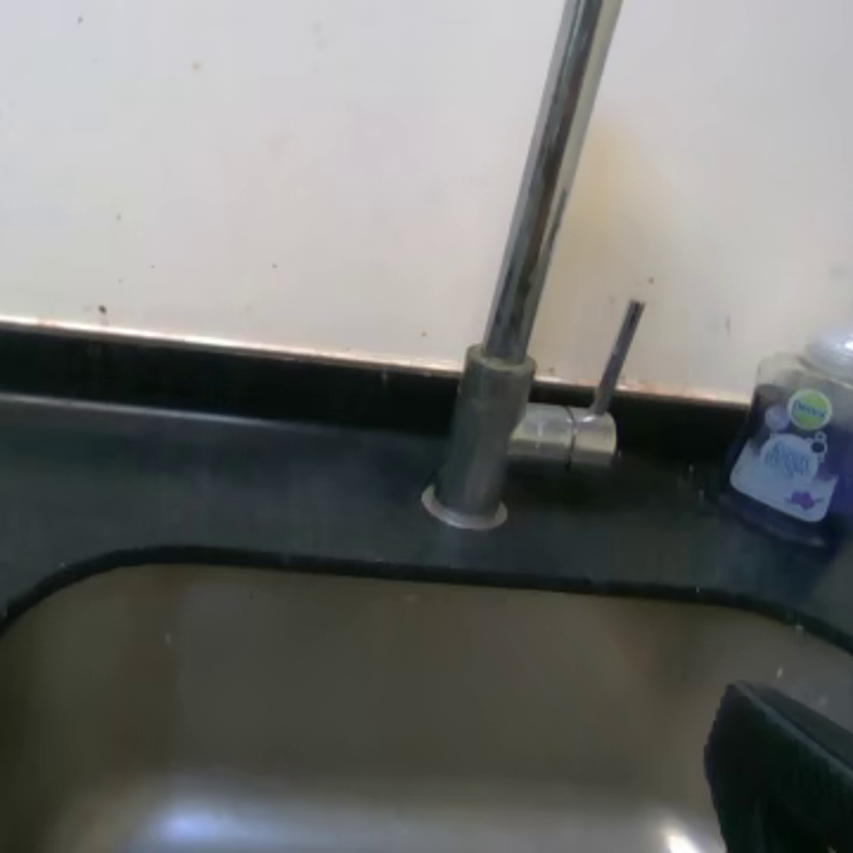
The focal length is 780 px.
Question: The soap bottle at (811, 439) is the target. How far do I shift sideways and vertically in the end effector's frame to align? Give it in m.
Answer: 0.260 m to the right and 0.130 m down

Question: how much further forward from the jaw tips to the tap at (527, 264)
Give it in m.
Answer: 0.293 m

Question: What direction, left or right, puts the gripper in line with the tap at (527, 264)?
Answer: right

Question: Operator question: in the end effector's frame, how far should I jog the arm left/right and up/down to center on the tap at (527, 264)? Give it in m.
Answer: 0.086 m to the right and 0.027 m down

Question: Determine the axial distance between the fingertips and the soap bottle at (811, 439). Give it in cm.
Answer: 31.2 cm

